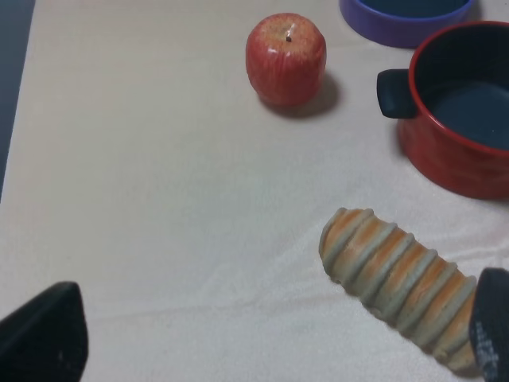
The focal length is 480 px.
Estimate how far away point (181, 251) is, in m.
0.40
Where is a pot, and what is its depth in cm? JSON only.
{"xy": [457, 115], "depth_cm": 46.2}
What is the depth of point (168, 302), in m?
0.38
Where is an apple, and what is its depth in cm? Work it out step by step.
Position in the image: (286, 60)
Edge pixels: (246, 60), (325, 60)
Apparent size = 325 − 246 = 79 px
True size ≈ 7.2 cm
Depth = focal length × true size ÷ apparent size = 480 × 7.2 ÷ 79 = 43.7 cm
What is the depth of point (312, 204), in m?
0.42
